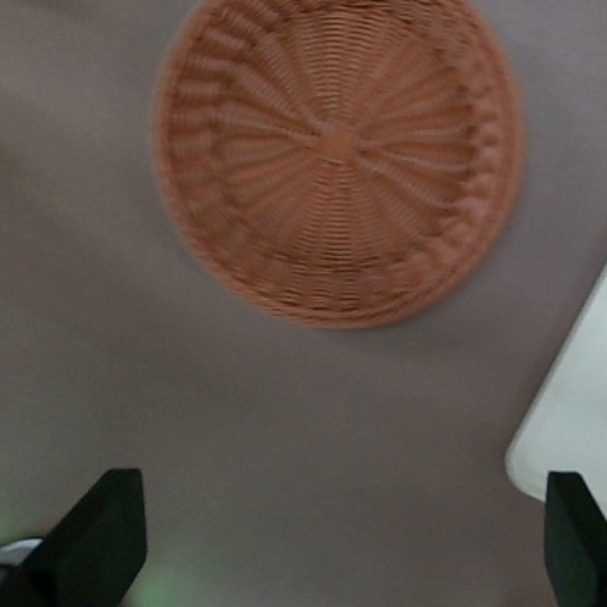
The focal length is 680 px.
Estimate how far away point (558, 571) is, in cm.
13.3
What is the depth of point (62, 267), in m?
0.635
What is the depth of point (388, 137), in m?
0.557
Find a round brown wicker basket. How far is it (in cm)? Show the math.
Position in the image: (339, 114)
Endpoints: (155, 135), (521, 135)
Span in the image = 521 - 155 = 366 px
Actual span ~ 29.1 cm
Depth = focal length * actual span / span in the image = 680 * 29.1 / 366 = 54.1 cm
